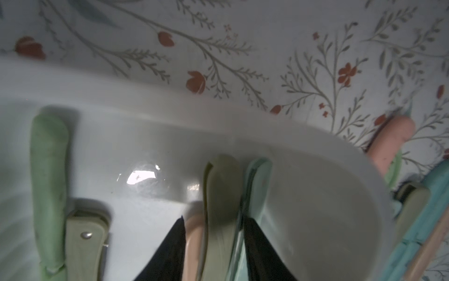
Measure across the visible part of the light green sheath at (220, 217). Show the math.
Real span ≈ 1.9 cm
Endpoints: (205, 217), (236, 219)
Span in the image = √((236 − 205)² + (219 − 217)²) = 31 px
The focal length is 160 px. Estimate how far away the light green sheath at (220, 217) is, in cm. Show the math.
Distance = focal length × real span ÷ span in the image = 160 × 1.9 ÷ 31 = 9.8 cm
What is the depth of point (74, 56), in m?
0.075
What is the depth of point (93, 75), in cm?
7.9
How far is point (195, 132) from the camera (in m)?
0.095
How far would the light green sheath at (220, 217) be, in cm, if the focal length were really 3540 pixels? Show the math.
Distance = focal length × real span ÷ span in the image = 3540 × 1.9 ÷ 31 = 217.0 cm
